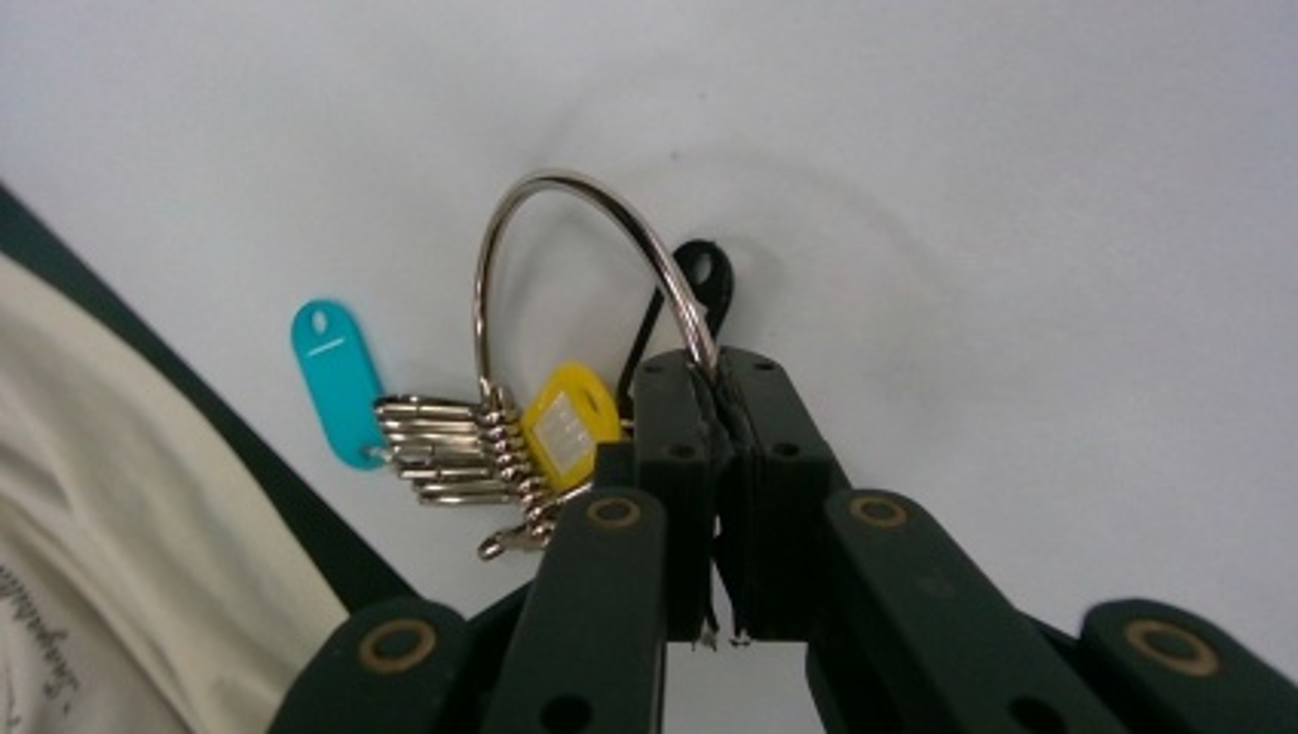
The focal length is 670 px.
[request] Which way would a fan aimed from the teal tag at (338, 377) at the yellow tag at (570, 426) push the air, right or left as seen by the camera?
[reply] right
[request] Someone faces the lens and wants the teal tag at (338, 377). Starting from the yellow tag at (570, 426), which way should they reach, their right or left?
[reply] right
